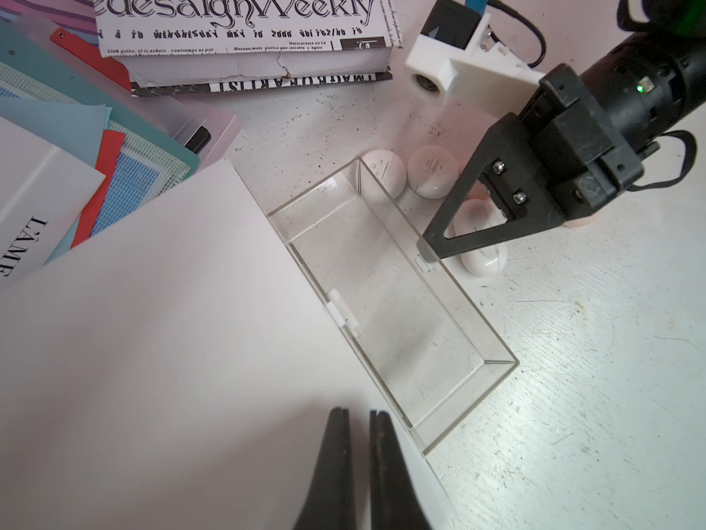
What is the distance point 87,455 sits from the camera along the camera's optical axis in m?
0.10

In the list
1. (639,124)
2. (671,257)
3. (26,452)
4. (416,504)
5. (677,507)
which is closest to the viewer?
(416,504)

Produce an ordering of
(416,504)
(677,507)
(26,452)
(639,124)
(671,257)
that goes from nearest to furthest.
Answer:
(416,504), (26,452), (639,124), (677,507), (671,257)

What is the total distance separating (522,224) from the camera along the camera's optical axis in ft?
0.55

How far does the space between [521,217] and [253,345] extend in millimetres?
160

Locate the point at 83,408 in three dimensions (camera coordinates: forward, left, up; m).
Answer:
(0.109, 0.091, -0.046)

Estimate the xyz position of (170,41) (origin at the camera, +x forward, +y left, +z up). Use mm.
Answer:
(250, 146, 170)

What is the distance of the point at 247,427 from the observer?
10.4cm

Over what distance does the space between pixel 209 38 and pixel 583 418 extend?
1.388ft

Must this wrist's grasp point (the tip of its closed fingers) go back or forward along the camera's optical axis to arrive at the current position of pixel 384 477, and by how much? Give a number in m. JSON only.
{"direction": "back", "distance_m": 0.026}

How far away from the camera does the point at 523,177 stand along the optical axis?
0.16m

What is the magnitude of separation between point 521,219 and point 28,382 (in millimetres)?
228

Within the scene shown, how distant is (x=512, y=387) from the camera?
0.23 metres

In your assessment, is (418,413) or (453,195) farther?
(418,413)

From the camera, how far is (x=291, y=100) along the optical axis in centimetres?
31.9

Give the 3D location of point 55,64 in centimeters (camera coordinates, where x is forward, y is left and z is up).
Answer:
(28.8, 26.9, 17.1)

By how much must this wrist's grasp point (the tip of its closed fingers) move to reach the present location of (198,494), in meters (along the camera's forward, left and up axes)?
(0.004, 0.056, -0.020)

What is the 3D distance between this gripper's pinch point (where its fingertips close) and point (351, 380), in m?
0.02

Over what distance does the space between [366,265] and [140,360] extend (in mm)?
180

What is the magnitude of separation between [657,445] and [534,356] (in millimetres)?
108

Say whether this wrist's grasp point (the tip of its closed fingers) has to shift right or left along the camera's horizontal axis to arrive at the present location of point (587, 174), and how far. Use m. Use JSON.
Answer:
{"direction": "right", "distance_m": 0.112}

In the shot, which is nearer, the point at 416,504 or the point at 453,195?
the point at 416,504

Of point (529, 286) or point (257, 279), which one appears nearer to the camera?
point (257, 279)

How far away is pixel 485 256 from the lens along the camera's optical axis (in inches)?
9.50

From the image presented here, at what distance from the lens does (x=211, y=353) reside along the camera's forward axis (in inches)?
4.38

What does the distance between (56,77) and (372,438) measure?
39.2cm

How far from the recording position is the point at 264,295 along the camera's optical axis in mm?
116
